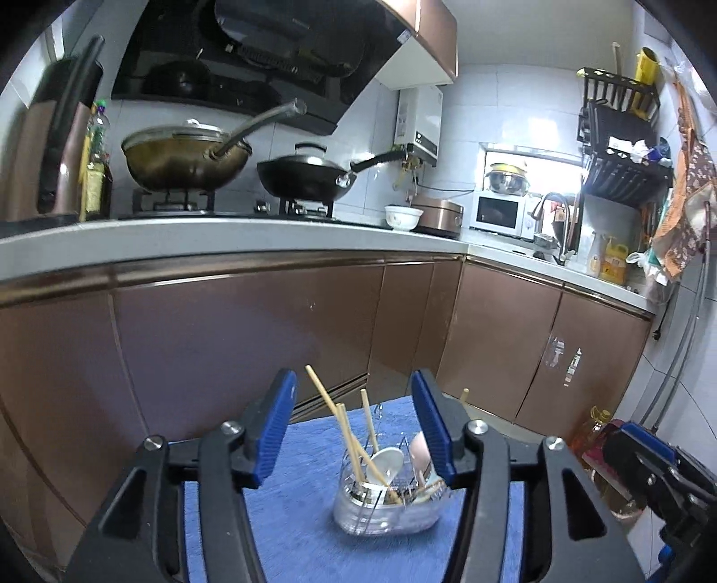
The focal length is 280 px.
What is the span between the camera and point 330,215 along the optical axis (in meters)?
0.867

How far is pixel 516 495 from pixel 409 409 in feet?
0.949

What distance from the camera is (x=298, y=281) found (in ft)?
1.559

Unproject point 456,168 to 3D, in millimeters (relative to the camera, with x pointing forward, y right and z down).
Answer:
(1544, 659, -860)

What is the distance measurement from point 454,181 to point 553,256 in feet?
2.601

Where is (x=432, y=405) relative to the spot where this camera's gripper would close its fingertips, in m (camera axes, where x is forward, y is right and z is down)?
(-0.034, 0.030, 0.005)

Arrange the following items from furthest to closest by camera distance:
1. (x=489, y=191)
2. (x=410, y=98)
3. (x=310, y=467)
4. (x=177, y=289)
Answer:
1. (x=489, y=191)
2. (x=410, y=98)
3. (x=310, y=467)
4. (x=177, y=289)

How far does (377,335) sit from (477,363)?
649mm

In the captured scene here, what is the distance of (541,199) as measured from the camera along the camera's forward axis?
40.76 inches

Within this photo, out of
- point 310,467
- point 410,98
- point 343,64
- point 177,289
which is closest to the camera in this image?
point 177,289

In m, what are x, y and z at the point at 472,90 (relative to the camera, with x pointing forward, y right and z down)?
(1.340, 0.808, -1.441)

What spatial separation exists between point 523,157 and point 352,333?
1579 millimetres

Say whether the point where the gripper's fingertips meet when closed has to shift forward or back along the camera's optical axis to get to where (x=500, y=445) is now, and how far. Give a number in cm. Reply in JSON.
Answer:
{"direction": "back", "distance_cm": 6.2}

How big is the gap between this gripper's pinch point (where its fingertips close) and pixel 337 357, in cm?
50.1

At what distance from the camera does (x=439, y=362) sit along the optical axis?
1223 mm

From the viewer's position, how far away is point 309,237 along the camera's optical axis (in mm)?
455

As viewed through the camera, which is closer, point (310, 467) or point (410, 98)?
point (310, 467)

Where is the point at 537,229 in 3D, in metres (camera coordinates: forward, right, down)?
(1.247, 1.010, -0.397)

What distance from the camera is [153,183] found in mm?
428

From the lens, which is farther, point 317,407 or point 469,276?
point 469,276

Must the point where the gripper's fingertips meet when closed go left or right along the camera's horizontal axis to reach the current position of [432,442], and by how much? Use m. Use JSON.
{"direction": "right", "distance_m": 0.028}

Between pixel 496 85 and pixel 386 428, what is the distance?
2046mm

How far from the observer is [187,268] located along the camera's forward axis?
0.316 m

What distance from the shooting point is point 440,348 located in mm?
1180

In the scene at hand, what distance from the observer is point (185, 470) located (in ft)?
0.205

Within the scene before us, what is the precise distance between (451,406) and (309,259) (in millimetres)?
418
